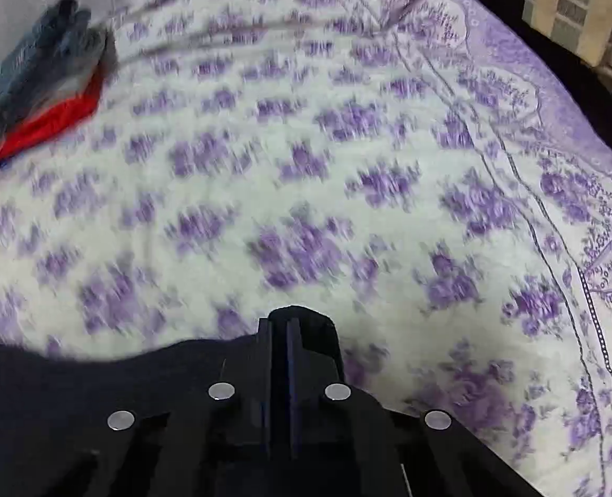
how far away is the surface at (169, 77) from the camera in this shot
Roughly 0.405 meters.
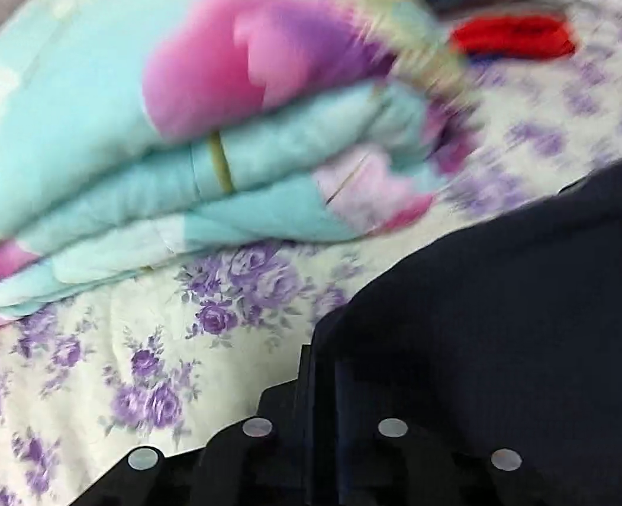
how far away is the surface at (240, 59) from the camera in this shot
Roughly 0.145 meters.
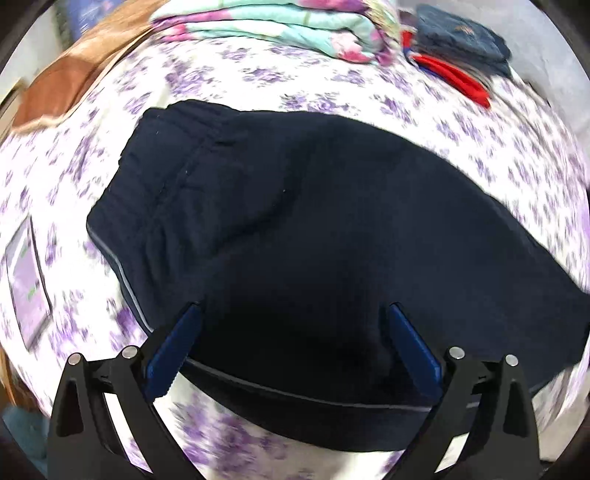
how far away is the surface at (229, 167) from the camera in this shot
Roughly 0.131 meters.
